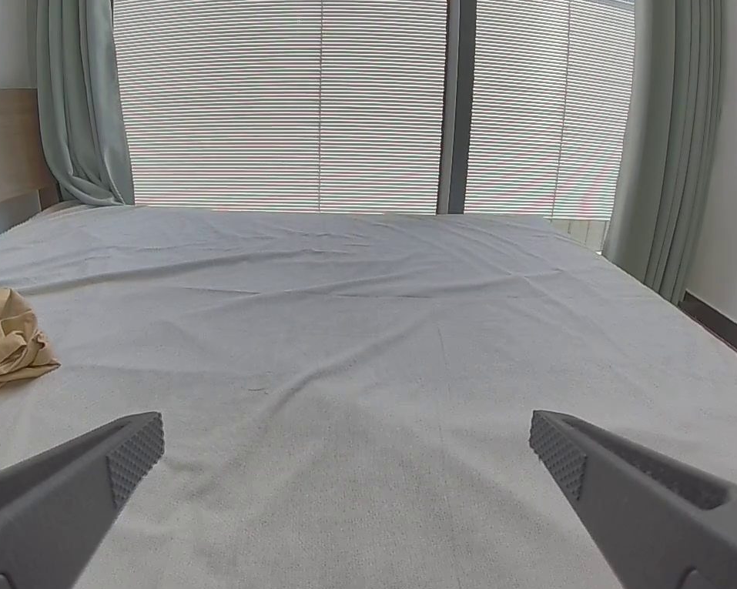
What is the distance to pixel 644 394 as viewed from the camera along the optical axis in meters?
0.544

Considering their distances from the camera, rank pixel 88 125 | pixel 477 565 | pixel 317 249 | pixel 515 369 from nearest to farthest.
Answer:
1. pixel 477 565
2. pixel 515 369
3. pixel 317 249
4. pixel 88 125

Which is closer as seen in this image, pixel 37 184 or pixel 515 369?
pixel 515 369

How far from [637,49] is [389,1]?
1.000 meters

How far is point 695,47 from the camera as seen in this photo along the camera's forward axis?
1121mm

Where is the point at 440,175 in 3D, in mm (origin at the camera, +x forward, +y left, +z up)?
(1513, -290, 461)

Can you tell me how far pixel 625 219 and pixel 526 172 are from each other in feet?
1.510

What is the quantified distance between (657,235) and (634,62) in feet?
2.323

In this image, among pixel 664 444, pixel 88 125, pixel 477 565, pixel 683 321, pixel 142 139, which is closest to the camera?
pixel 477 565

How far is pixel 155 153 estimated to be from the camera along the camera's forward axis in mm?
1395

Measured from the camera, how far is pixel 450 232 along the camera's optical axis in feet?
4.095

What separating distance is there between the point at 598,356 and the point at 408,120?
1146mm

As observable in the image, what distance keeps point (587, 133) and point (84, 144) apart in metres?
1.995

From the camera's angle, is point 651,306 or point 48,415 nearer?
point 48,415

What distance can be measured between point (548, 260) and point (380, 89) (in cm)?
88.5

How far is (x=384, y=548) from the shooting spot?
0.356 m

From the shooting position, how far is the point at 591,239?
1.590 meters

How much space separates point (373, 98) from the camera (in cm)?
139.3

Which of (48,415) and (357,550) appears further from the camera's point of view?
(48,415)

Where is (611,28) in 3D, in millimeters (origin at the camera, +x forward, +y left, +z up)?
(1218, -1001, 1005)

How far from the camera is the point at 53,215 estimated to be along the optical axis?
1.182 metres

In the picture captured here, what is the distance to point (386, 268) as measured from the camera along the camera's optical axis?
3.192 feet

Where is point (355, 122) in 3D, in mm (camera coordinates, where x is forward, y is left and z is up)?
(1426, 47, 655)
